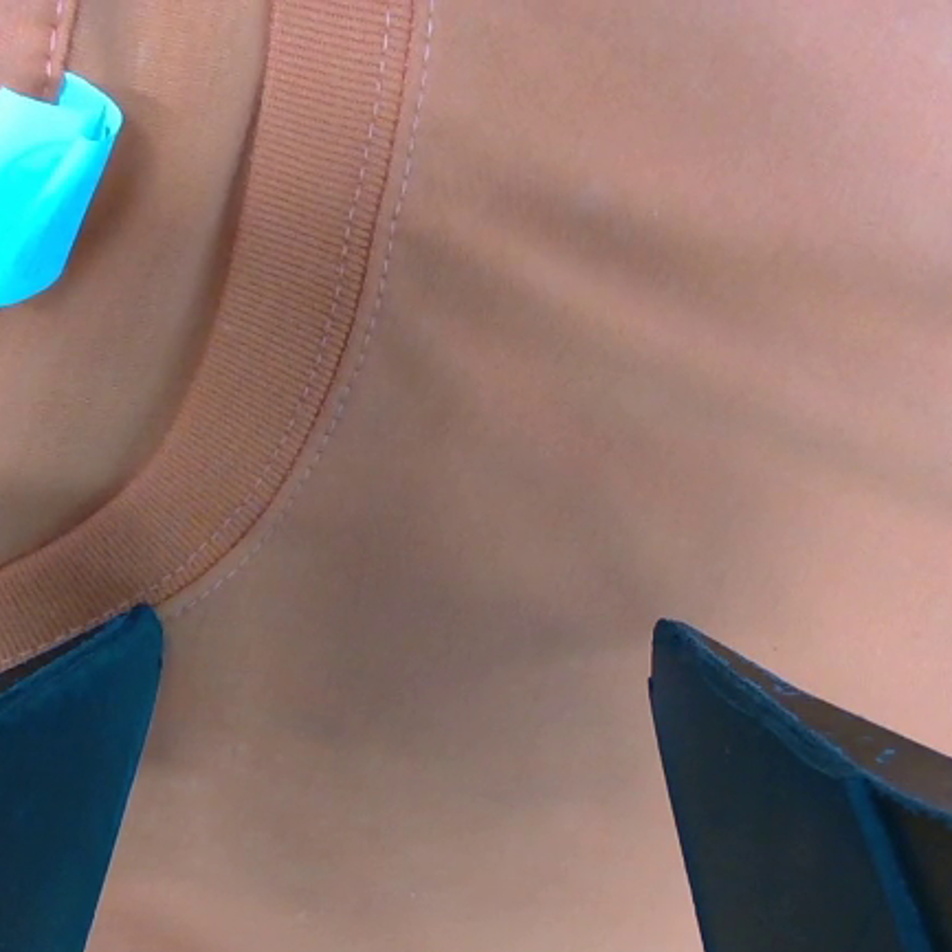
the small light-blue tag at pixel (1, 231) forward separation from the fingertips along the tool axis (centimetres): 1.6
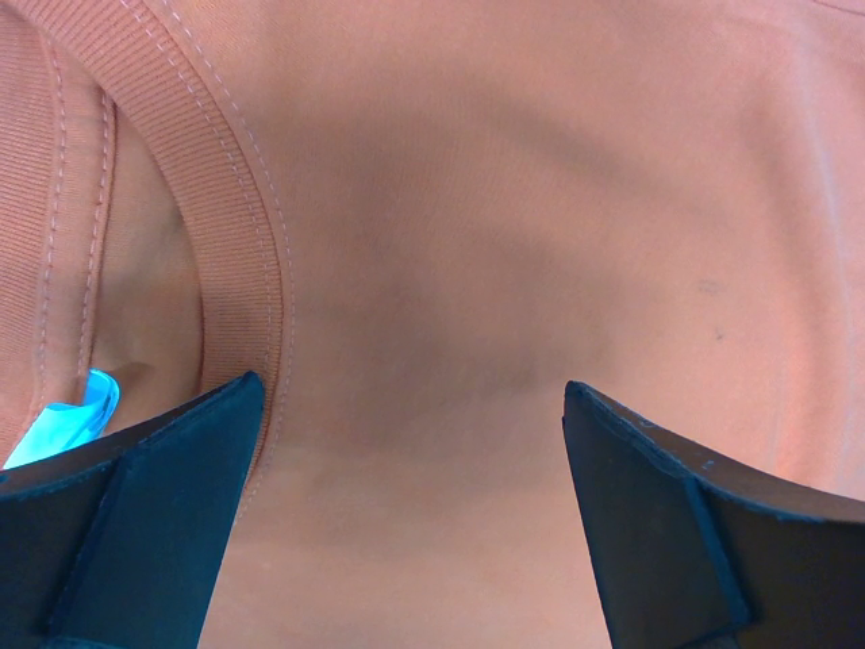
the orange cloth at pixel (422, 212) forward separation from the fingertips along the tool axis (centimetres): 3.7
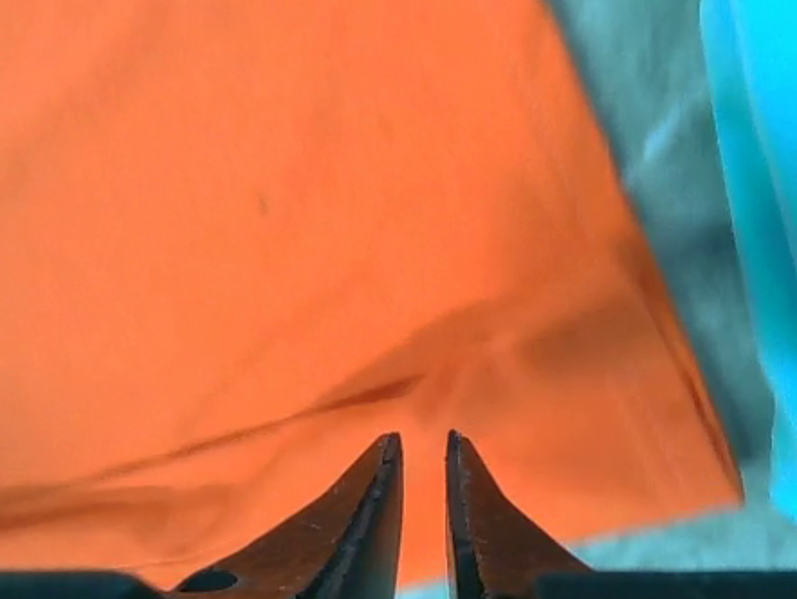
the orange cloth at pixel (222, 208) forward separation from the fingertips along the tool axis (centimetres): 8.0
